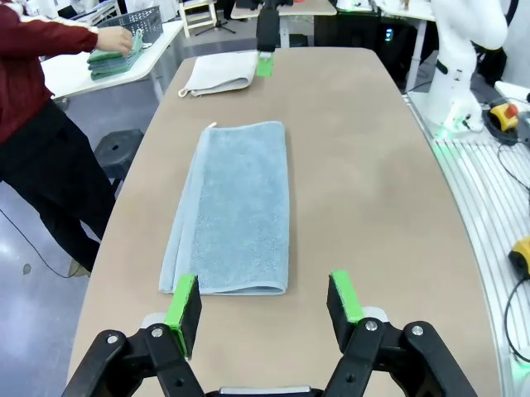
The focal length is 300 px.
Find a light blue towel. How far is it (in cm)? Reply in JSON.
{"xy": [237, 203], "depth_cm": 47.6}
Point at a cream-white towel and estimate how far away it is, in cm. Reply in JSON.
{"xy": [219, 75], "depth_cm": 71.8}
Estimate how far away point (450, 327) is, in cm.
31.8
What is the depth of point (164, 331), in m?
0.096
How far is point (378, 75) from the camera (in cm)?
70.5
